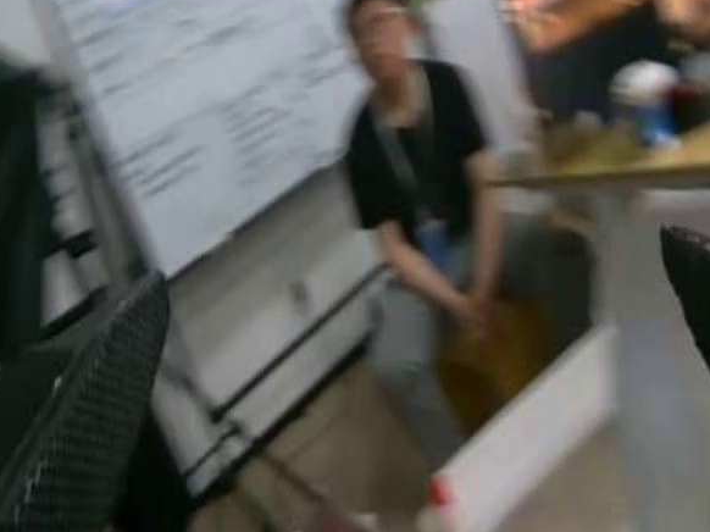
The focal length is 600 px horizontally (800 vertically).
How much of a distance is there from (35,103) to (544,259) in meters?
1.327

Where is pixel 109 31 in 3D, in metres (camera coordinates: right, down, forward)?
(-0.853, -0.612, 2.027)

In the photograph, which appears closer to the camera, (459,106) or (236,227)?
(459,106)

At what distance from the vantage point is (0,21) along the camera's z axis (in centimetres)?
201.6

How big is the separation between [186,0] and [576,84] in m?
1.526

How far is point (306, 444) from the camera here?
97.73 inches

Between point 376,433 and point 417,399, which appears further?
point 376,433

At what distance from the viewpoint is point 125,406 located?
0.099 metres

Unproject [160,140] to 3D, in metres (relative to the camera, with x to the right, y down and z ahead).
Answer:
(-0.702, -0.340, 2.130)

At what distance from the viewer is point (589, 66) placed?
3.809 feet

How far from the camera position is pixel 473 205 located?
1760 millimetres

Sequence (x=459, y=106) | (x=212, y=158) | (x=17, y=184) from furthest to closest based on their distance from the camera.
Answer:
(x=212, y=158) > (x=459, y=106) > (x=17, y=184)

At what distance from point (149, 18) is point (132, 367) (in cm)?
221.4

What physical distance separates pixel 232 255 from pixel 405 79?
44.31 inches

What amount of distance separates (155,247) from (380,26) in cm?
107.5

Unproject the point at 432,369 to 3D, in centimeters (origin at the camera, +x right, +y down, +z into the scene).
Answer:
(22.3, 22.1, 172.3)

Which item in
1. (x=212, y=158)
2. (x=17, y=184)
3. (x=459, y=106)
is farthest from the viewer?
(x=212, y=158)

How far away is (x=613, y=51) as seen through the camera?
1.150 meters

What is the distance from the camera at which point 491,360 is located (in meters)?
1.735

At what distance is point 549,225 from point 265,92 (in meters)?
1.190

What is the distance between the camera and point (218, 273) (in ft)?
8.067

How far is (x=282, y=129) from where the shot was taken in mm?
2375
